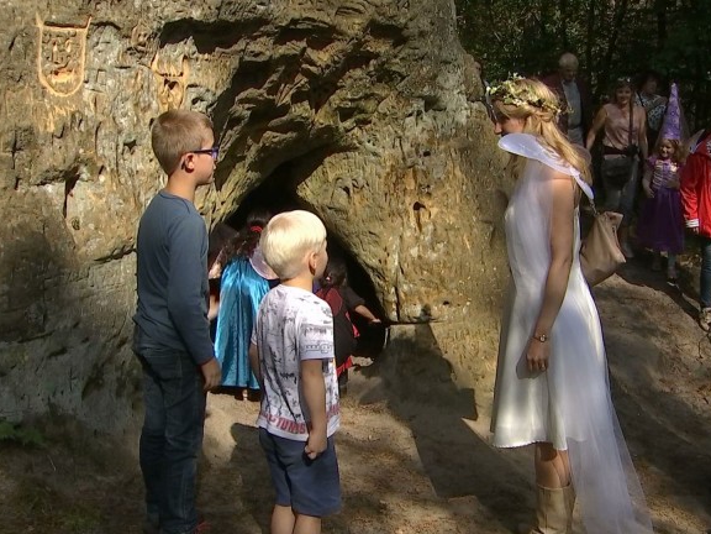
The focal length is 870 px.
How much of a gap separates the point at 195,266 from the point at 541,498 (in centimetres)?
188

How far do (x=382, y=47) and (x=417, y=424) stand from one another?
8.13ft

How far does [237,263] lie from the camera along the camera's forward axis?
583 centimetres

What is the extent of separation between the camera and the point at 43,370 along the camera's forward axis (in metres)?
4.14

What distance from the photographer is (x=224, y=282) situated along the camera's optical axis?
584 cm

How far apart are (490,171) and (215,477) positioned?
2.99 meters

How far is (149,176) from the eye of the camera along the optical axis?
453 centimetres

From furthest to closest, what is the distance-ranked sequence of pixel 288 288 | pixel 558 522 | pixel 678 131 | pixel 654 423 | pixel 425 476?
1. pixel 678 131
2. pixel 654 423
3. pixel 425 476
4. pixel 558 522
5. pixel 288 288

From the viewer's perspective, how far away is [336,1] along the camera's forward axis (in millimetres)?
5400

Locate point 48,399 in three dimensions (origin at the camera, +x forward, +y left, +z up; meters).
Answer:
(4.15, 1.44, -0.62)

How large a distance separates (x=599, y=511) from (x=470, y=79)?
11.5 feet

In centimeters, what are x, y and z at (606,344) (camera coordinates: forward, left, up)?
(688, -201, -62)

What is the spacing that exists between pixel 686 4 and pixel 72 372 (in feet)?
32.5

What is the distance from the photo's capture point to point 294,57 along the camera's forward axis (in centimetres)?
530

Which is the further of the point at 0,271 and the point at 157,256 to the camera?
the point at 0,271

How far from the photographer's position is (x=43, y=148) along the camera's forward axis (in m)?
4.10

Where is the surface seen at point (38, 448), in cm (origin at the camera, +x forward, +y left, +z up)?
(408, 146, -83)

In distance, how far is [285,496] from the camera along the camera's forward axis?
3.27 metres

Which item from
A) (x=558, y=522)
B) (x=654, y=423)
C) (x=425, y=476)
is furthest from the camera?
(x=654, y=423)

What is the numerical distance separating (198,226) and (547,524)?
2039 mm

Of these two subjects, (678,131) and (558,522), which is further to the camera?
(678,131)

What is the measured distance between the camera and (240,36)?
4.94 m
